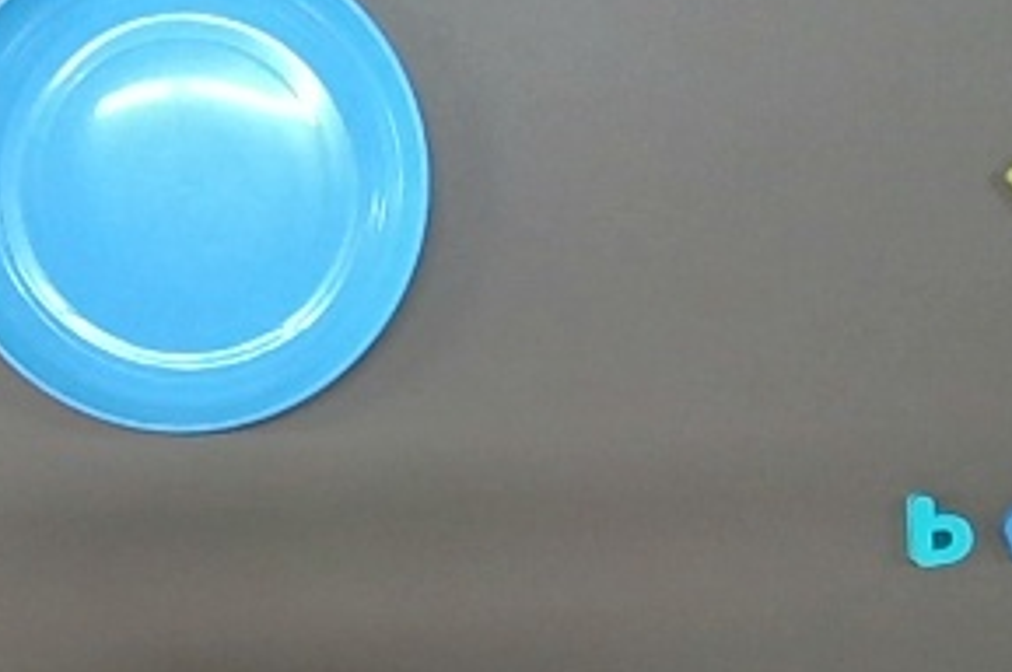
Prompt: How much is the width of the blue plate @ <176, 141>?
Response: I'd say 19.8 centimeters.

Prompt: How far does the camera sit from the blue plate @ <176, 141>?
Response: I'd say 55.0 centimeters.

